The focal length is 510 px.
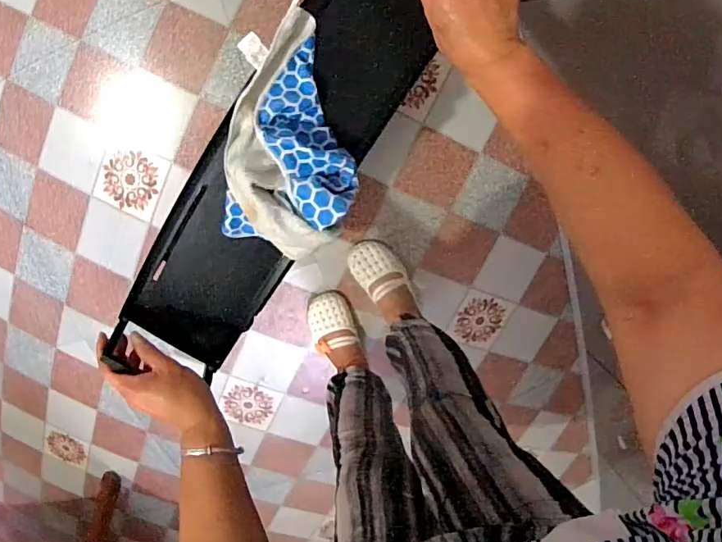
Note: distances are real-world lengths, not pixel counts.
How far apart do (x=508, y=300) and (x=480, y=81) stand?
36.08 inches

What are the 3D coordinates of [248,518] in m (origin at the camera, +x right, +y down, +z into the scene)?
(-0.112, 0.247, 0.444)

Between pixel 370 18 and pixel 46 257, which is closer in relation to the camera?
pixel 370 18

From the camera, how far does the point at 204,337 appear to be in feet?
1.85

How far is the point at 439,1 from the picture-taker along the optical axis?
335mm

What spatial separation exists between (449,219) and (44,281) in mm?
958

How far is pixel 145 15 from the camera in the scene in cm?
81.8

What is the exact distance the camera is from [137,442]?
123.8 centimetres

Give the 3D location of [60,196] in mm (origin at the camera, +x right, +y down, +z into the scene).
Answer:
(-660, -126, 955)

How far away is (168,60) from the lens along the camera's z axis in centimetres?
86.8

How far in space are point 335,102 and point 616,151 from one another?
0.991ft

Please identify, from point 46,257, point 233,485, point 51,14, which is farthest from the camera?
point 46,257

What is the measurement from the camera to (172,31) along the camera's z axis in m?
0.84

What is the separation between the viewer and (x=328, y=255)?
1063mm

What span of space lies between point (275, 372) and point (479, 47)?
3.263ft

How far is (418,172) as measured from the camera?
102.0 centimetres

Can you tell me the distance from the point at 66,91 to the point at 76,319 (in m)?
0.53

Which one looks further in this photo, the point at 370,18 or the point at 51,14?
the point at 51,14

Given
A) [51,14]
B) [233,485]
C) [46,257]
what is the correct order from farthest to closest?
[46,257] → [51,14] → [233,485]

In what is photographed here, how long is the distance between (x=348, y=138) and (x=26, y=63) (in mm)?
792

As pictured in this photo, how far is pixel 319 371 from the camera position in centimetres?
115.8

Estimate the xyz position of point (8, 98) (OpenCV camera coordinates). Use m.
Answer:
(-0.774, -0.315, 0.846)
